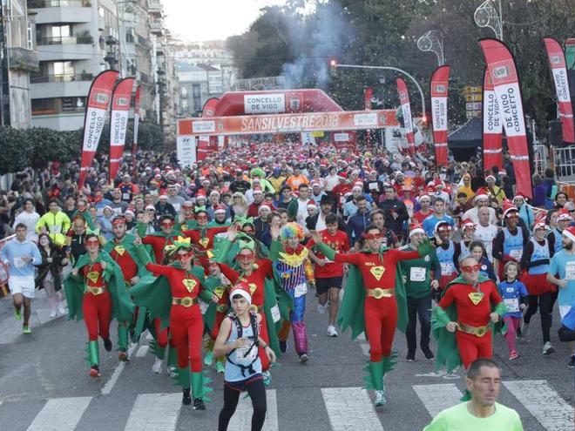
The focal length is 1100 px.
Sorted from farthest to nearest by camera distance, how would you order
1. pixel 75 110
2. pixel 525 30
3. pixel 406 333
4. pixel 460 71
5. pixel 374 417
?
1. pixel 75 110
2. pixel 460 71
3. pixel 525 30
4. pixel 406 333
5. pixel 374 417

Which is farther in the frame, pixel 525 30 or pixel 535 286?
pixel 525 30

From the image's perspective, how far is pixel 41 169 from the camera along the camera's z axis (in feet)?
144

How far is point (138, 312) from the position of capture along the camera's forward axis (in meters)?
13.0

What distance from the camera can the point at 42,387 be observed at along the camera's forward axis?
12.2 meters

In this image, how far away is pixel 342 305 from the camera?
11488 mm

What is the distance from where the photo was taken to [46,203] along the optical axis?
2781 centimetres

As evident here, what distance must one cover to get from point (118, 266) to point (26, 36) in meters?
51.4

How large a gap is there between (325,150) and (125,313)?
43149 millimetres

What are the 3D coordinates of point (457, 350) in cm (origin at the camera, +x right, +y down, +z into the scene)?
(157, 124, 1004)

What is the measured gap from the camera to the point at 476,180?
24602 millimetres

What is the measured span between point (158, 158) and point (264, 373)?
183 ft

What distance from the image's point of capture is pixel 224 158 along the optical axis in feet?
180

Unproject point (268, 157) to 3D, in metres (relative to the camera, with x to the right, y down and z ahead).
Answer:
(-0.85, -2.64, 49.67)

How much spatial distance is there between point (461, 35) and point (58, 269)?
114 feet

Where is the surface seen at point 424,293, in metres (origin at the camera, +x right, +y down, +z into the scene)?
(1.59, 0.91, 12.66)

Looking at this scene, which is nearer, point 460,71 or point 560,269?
point 560,269

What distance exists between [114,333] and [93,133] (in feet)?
44.0

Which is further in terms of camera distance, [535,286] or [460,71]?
[460,71]

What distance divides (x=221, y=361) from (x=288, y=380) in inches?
124

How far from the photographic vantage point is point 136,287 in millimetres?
11341

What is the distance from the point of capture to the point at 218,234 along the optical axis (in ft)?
44.1

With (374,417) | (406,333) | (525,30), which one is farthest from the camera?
(525,30)
